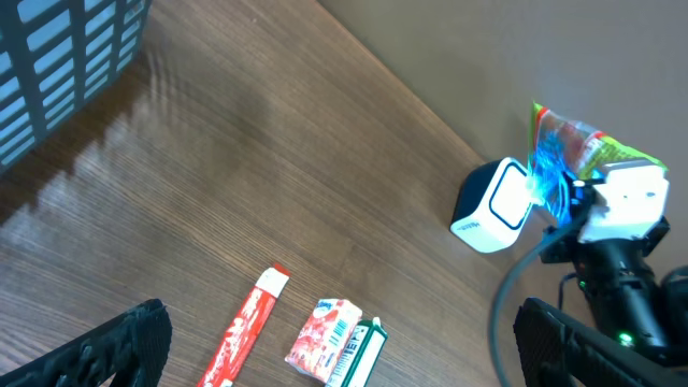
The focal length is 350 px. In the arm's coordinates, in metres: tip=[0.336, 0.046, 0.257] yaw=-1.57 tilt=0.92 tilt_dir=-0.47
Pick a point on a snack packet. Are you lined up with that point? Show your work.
Snack packet: at (314, 355)
Where the gripper would land, going straight down: (189, 313)
Gap right in the picture ≈ 0.106 m
Gap up in the picture ≈ -0.035 m
Picture right, in the arm's axes = (cos(yaw), sin(yaw)) = (cos(-1.57), sin(-1.57)) = (0.001, -1.000)
Picture up, in the arm's axes = (-sin(yaw), cos(yaw)) = (1.000, 0.001)
Move = gap right × picture right + gap up × picture up = 0.106 × (0.001, -1.000) + (-0.035) × (1.000, 0.001) = (-0.035, -0.106) m
New position = tip + move = (0.336, 0.046) + (-0.035, -0.106) = (0.301, -0.060) m
Length of the move = √((-0.035)² + (-0.106)²) = 0.112 m
Lined up (within 0.02 m)? 0.112 ≥ 0.02, so no
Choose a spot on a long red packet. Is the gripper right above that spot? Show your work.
Long red packet: at (242, 332)
Where the gripper would land, going straight down: (189, 313)
Gap right in the picture ≈ 0.048 m
Gap up in the picture ≈ -0.017 m
Picture right, in the arm's axes = (cos(yaw), sin(yaw)) = (cos(-1.57), sin(-1.57)) = (0.001, -1.000)
Picture up, in the arm's axes = (-sin(yaw), cos(yaw)) = (1.000, 0.001)
Move = gap right × picture right + gap up × picture up = 0.048 × (0.001, -1.000) + (-0.017) × (1.000, 0.001) = (-0.017, -0.048) m
New position = tip + move = (0.336, 0.046) + (-0.017, -0.048) = (0.319, -0.002) m
Length of the move = √((-0.017)² + (-0.048)²) = 0.051 m
Lined up (within 0.02 m)? 0.051 ≥ 0.02, so no
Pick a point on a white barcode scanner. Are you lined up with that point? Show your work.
White barcode scanner: at (492, 202)
Where the gripper would land, going straight down: (189, 313)
Gap right in the picture ≈ 0.365 m
Gap up in the picture ≈ 0.151 m
Picture right, in the arm's axes = (cos(yaw), sin(yaw)) = (cos(-1.57), sin(-1.57)) = (0.001, -1.000)
Picture up, in the arm's axes = (-sin(yaw), cos(yaw)) = (1.000, 0.001)
Move = gap right × picture right + gap up × picture up = 0.365 × (0.001, -1.000) + 0.151 × (1.000, 0.001) = (0.151, -0.365) m
New position = tip + move = (0.336, 0.046) + (0.151, -0.365) = (0.487, -0.319) m
Length of the move = √(0.151² + (-0.365)²) = 0.395 m
Lined up (within 0.02 m)? 0.395 ≥ 0.02, so no
